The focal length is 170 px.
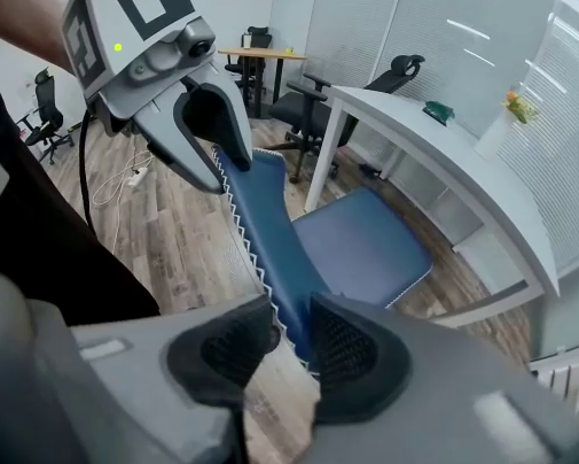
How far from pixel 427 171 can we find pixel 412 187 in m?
0.21

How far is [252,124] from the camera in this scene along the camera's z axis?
1684 mm

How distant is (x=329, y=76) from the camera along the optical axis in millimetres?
1420

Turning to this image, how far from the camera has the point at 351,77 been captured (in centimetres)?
123.8

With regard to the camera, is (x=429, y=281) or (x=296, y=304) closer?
(x=296, y=304)

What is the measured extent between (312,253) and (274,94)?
7.465 feet

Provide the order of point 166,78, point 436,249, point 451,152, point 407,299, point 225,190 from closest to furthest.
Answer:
point 166,78 < point 225,190 < point 451,152 < point 407,299 < point 436,249

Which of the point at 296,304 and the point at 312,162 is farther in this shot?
the point at 312,162

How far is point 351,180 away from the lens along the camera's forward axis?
55.37 inches

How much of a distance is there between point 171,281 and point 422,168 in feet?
6.33

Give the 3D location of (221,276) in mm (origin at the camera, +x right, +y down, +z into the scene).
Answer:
(-348, 233, 862)

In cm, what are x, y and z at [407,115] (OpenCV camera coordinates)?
(43.9, -41.9, 47.0)

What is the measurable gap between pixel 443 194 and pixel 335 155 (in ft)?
3.46

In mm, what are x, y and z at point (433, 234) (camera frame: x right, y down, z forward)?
(1202, 56, 1188)

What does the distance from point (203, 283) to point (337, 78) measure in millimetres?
2164

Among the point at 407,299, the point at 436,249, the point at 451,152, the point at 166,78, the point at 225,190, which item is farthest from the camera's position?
the point at 436,249

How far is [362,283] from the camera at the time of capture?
0.48 m

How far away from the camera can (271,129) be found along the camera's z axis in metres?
1.69

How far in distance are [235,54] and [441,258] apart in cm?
254.4

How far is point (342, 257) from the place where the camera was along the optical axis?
52.4 centimetres

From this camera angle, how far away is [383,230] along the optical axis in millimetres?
559

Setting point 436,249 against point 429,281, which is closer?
point 429,281

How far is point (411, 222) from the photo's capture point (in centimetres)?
122.9
